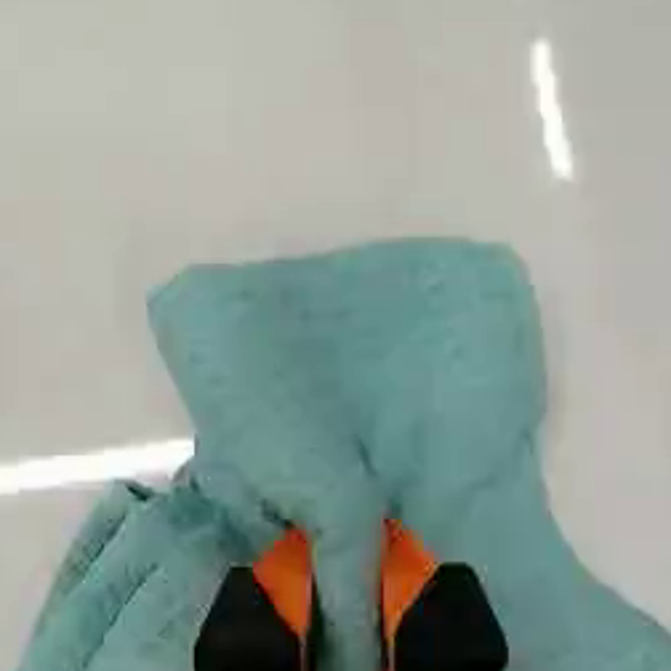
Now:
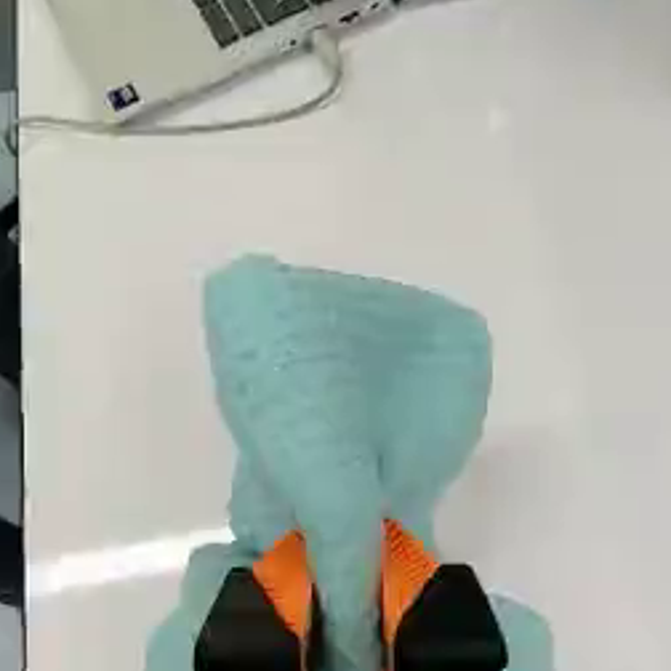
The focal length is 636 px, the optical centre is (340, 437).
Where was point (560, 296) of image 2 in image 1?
[630, 278]
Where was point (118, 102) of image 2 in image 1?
out of view
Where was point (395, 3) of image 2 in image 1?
out of view
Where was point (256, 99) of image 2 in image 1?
out of view
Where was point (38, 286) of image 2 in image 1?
out of view
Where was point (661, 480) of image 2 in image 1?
out of view
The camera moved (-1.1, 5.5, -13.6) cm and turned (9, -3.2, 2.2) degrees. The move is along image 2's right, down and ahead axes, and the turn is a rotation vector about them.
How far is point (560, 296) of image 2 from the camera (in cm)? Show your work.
Match in image 1: (630, 278)
Lens distortion: small
With the camera's turn undone = (630, 278) rotated by (-9, 3.2, -2.2) degrees = (661, 367)
Shift in x = 661 − 560 = 101 px
Pixels from centre = 661 − 340 = 321 px
Depth = (focal length × move right − pixels from centre × move ahead) ÷ shift = (636 × (-1.1) − 321 × (-13.6)) ÷ 101 = (-699.6 − (-4365.6)) ÷ 101 = 3666 ÷ 101 = 36.3 cm
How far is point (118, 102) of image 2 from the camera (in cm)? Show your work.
Match in image 1: out of view, so can't triangulate
Depth ≈ 43.0 cm
